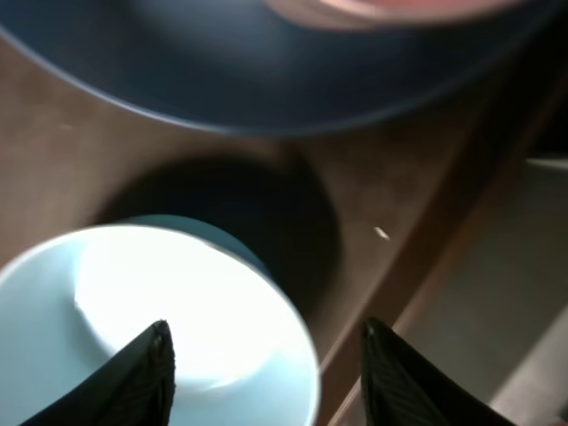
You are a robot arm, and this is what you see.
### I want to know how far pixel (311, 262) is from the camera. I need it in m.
0.170 metres from the camera.

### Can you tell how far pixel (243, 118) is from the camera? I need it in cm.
Its depth is about 10.8 centimetres.

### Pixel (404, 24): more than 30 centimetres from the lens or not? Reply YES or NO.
NO.

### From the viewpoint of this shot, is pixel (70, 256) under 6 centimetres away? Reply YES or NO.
NO.

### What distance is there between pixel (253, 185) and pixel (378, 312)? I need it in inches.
3.1 inches

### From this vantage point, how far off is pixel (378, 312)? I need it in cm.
I'd estimate 17.4 centimetres.

